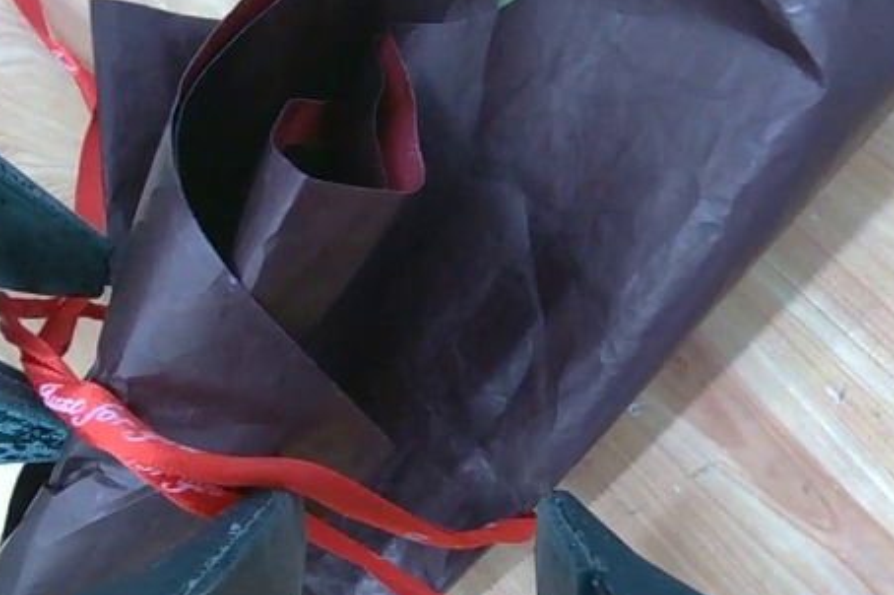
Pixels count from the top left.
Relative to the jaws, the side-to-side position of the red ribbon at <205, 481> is 3.2 centimeters left.
